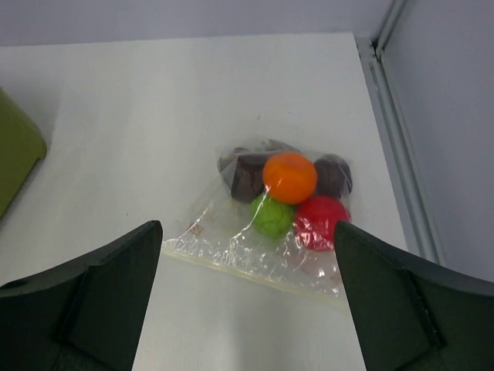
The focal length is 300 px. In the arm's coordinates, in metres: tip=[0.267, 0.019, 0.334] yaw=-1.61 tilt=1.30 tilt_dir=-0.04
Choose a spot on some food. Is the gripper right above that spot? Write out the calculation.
Food: at (289, 174)
Going straight down, the gripper lands at: (254, 293)
Offset right in the image ≈ 0.049 m
Offset up in the image ≈ 0.138 m
Image right, in the arm's axes = (cos(yaw), sin(yaw)) = (cos(-1.61), sin(-1.61)) = (-0.039, -0.999)
Image up, in the arm's axes = (-sin(yaw), cos(yaw)) = (0.999, -0.039)
Move = offset right · image right + offset up · image up = 0.049 · (-0.039, -0.999) + 0.138 · (0.999, -0.039) = (0.136, -0.054) m
Goal = tip + move = (0.267, 0.019) + (0.136, -0.054) = (0.403, -0.035) m
Distance to move = √(0.136² + (-0.054)²) = 0.146 m
Lined up (within 0.02 m)? 0.146 ≥ 0.02, so no
